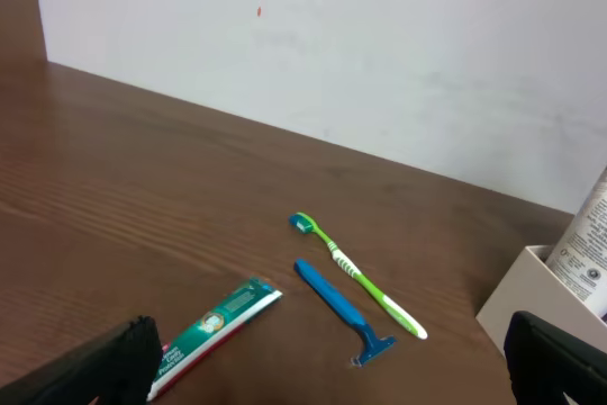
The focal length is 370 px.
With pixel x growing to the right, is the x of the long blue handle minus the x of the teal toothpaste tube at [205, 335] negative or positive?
positive

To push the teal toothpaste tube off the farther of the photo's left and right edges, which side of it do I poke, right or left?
left

